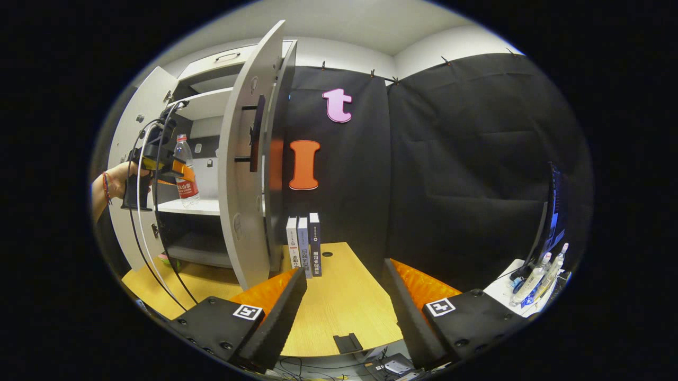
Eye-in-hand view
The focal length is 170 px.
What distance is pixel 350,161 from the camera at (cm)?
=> approx. 97.7 centimeters
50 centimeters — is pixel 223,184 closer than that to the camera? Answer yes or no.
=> yes
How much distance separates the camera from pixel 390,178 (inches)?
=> approx. 41.3 inches
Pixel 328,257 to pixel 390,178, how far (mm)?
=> approx. 670 millimeters
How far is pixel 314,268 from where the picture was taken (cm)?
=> approx. 62.9 centimeters
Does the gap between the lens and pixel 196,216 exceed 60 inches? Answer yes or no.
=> no
